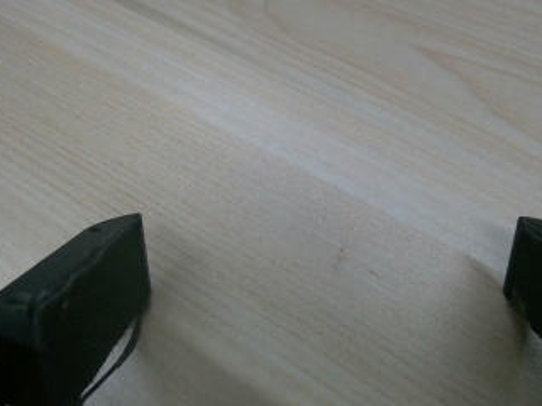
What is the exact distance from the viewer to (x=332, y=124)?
0.122m

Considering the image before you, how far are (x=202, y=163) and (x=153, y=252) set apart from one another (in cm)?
3.1

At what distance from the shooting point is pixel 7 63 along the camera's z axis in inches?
5.60

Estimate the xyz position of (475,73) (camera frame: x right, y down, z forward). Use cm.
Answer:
(7.4, -4.7, 12.9)

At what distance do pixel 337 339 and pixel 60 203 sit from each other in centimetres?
8.9

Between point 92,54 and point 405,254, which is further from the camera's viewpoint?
point 92,54

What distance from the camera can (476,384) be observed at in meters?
0.085

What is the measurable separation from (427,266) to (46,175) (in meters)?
0.117

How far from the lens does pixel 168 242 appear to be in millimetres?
106

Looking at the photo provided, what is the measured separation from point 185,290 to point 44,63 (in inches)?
4.17

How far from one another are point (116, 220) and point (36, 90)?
0.292 feet

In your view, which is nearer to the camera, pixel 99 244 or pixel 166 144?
pixel 99 244

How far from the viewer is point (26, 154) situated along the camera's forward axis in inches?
4.82

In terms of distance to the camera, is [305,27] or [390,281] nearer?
[390,281]

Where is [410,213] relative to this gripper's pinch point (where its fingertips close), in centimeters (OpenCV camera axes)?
(2.6, -0.3, -0.6)

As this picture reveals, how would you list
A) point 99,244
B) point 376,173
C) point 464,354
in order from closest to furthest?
point 99,244 < point 464,354 < point 376,173

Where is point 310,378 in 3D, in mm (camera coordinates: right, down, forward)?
(10, 42, 88)

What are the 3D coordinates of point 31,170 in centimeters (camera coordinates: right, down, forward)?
(-7.5, -1.0, 12.0)

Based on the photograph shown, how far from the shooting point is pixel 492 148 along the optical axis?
11.4 cm

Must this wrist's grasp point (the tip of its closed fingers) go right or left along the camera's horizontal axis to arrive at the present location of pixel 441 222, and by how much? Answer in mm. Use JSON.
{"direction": "right", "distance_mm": 34}

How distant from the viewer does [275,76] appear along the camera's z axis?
0.133 meters

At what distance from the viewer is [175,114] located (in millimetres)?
127

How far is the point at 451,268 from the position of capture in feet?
0.320

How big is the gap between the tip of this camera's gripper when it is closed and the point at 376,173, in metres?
0.023

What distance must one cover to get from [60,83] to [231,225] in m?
0.086

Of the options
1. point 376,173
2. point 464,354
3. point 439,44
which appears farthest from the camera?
point 439,44

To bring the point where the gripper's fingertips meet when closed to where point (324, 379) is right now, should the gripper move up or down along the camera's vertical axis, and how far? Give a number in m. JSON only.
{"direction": "down", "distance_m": 0.036}
